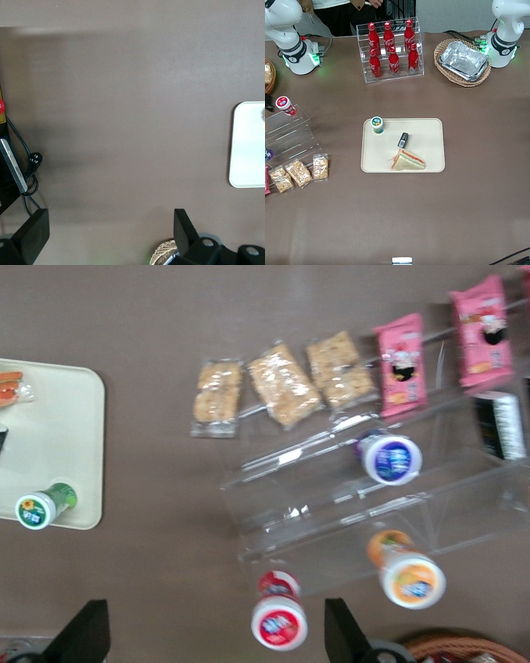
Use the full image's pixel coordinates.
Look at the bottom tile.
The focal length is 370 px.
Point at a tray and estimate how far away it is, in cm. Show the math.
Position in the image: (58, 417)
Edges: (8, 518), (26, 362)
Apparent size = sqrt((26 - 8)^2 + (518 - 362)^2) = 157 px
Real size ≈ 26.9 cm
Distance from the camera = focal length * real size / apparent size = 370 * 26.9 / 157 = 63.4 cm
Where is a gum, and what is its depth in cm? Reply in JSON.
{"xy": [44, 507], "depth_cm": 53.6}
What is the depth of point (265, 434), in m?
0.573
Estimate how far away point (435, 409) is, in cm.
53.9
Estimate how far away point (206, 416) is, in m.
0.530
